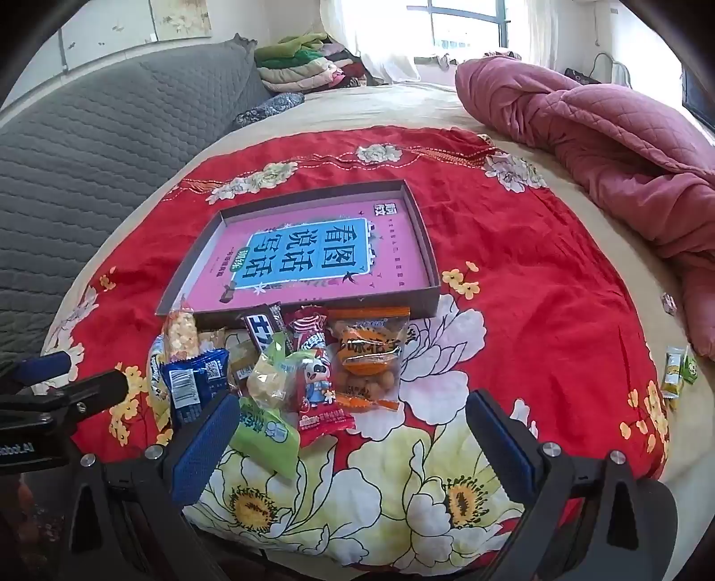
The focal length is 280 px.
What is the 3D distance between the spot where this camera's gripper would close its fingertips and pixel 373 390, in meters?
0.07

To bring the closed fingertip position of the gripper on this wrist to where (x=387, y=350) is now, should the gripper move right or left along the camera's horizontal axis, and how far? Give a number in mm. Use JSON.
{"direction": "right", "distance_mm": 24}

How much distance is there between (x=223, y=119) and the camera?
3.160ft

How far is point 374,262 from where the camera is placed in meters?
0.29

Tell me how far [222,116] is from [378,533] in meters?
1.50

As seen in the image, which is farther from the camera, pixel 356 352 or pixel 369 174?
pixel 369 174

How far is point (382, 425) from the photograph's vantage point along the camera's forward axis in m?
0.18

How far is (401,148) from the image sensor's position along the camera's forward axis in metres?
0.49

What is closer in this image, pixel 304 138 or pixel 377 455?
pixel 377 455

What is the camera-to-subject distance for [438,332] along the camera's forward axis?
0.23m

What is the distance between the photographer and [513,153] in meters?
0.49

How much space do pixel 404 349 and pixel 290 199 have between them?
29.2 centimetres

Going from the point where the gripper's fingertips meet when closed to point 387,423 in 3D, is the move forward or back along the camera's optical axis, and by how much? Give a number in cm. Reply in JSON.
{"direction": "forward", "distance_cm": 5.3}

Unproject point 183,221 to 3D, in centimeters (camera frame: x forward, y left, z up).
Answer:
(44.3, 33.6, 18.0)

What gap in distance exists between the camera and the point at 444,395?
0.618 feet

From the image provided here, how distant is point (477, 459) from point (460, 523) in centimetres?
4.8

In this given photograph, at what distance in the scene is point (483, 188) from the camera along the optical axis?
37.4 cm

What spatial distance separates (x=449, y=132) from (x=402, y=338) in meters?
0.50

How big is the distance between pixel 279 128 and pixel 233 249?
0.71m

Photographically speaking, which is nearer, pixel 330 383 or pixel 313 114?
pixel 330 383

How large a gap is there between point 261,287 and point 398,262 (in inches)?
6.03

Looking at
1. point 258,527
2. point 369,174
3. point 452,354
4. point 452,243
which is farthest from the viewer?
point 369,174

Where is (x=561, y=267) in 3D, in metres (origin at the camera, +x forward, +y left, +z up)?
(0.265, -0.256, 0.057)

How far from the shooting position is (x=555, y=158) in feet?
1.59

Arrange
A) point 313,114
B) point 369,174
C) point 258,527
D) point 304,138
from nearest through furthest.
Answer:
1. point 258,527
2. point 369,174
3. point 304,138
4. point 313,114

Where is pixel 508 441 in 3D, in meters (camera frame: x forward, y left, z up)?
(0.070, -0.049, -0.041)

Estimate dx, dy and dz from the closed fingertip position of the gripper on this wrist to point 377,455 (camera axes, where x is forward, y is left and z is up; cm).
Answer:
(3.8, -1.4, -5.9)
